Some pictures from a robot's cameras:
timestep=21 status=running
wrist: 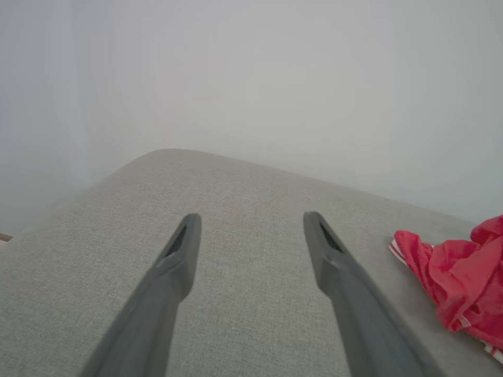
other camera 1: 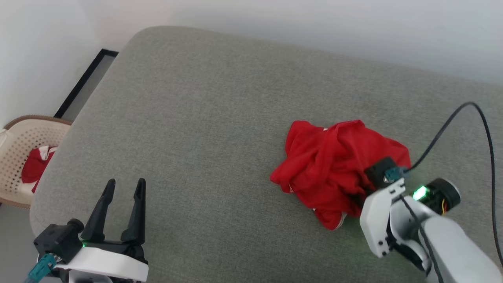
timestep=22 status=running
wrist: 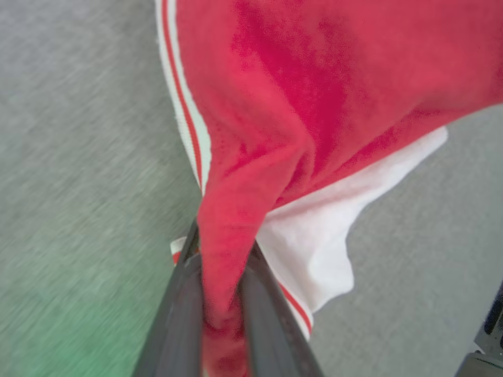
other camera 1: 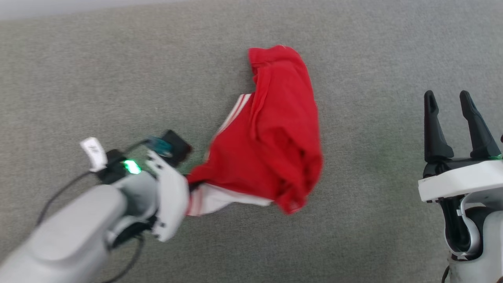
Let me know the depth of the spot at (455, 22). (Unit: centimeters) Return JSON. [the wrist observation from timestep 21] {"value_cm": 47.8}
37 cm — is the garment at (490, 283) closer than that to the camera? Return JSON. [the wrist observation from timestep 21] {"value": true}
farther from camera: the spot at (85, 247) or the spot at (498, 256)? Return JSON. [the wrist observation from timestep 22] {"value": "spot at (498, 256)"}
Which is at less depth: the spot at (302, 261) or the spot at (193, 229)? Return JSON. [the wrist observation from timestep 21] {"value": "spot at (193, 229)"}
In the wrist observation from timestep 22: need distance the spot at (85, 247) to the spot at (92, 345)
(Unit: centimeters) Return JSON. {"value_cm": 3.4}
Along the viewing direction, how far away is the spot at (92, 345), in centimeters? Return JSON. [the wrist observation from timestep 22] {"value_cm": 8.3}
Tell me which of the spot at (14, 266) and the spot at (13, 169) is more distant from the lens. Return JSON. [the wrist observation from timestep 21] {"value": "spot at (13, 169)"}
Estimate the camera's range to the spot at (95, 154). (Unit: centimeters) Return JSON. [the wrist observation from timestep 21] {"value_cm": 77.2}
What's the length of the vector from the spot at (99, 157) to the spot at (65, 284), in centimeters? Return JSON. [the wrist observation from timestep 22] {"value_cm": 4.5}
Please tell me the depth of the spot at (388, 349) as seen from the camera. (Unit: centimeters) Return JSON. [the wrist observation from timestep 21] {"value_cm": 5.4}
